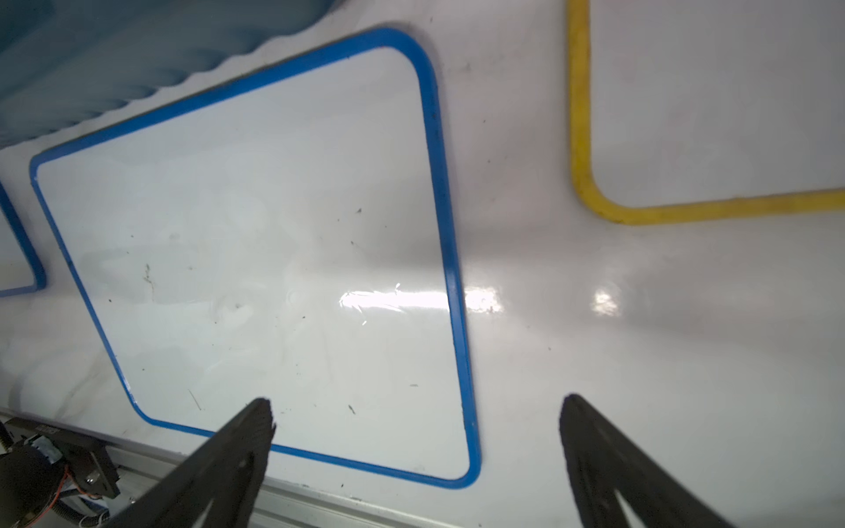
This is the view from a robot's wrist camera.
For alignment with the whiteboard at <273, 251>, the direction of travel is left.
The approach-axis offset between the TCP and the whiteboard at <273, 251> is 8.6 centimeters.
